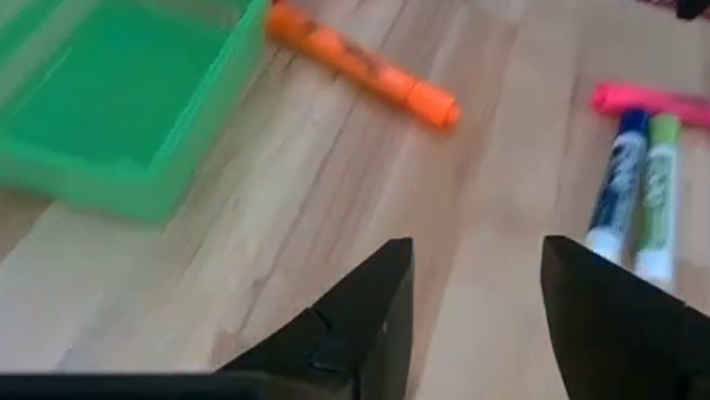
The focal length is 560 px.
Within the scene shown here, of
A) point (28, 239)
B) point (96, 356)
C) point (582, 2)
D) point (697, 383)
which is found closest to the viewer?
point (697, 383)

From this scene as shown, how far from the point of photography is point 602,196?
0.275 m

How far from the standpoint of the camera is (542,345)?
0.243 meters

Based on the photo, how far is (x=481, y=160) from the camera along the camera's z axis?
29.6cm

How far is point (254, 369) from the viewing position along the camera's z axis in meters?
0.061

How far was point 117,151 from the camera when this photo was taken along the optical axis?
27.6 cm

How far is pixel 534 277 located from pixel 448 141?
0.087 metres

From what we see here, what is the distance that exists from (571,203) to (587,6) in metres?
0.183

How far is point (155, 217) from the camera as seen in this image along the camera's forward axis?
25.0cm

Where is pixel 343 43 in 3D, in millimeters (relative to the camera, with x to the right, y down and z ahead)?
(-6, -88, 312)

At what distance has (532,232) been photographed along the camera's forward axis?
274 mm

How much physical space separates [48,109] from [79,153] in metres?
0.032

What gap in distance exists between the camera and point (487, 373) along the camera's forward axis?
23.5 centimetres

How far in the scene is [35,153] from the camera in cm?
20.6

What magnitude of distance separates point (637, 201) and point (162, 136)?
0.246m

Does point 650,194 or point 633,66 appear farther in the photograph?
point 633,66

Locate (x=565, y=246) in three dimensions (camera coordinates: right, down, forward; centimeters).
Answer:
(3.8, 0.8, 9.7)

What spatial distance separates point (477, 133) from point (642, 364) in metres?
0.250

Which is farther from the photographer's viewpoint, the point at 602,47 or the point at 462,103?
the point at 602,47

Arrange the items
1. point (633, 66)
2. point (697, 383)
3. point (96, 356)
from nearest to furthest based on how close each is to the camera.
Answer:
point (697, 383), point (96, 356), point (633, 66)

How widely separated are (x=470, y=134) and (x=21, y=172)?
207 mm

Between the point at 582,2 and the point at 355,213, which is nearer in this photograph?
the point at 355,213

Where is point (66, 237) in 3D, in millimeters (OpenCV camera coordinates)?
(-120, 15, 251)
